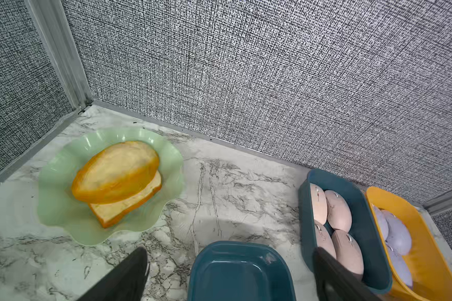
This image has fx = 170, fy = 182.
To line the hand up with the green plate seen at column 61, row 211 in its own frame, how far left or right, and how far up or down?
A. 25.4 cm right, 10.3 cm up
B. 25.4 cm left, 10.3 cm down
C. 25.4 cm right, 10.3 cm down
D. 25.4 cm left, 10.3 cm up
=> B
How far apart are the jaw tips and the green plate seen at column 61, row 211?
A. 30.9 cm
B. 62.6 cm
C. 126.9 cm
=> A
